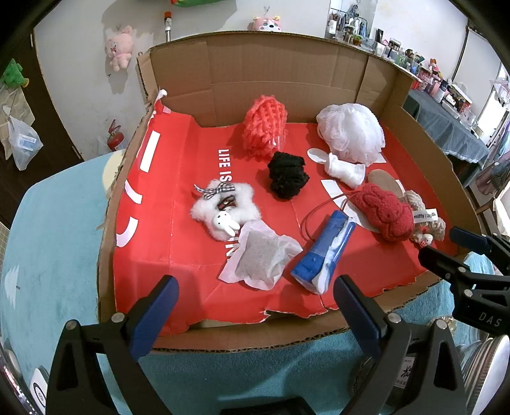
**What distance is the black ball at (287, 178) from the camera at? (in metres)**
0.175 metres

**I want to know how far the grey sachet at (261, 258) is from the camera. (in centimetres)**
14.5 centimetres

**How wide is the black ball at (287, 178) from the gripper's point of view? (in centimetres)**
3.6 centimetres

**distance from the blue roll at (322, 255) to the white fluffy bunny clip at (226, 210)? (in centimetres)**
8.7 centimetres

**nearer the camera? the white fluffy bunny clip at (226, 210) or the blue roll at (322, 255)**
the blue roll

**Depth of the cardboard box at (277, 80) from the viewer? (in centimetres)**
20.3 centimetres

